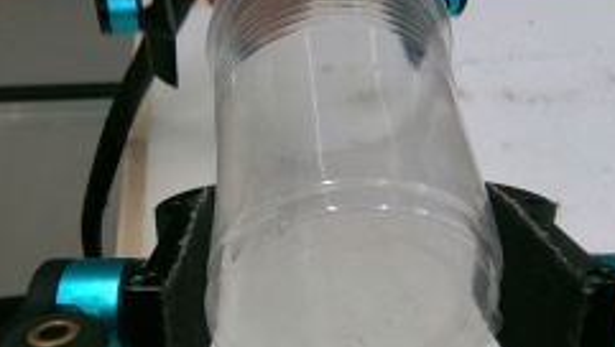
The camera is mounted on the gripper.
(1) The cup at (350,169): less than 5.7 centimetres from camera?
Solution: Nope.
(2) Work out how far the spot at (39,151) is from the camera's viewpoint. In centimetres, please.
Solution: 134.2 centimetres.
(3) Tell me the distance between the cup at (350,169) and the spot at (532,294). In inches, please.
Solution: That's roughly 1.4 inches.
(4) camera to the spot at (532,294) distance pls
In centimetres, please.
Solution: Around 8.7 centimetres.
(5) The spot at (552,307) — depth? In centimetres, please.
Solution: Approximately 8.1 centimetres.
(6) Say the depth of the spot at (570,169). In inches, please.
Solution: It's roughly 15.0 inches from the lens.
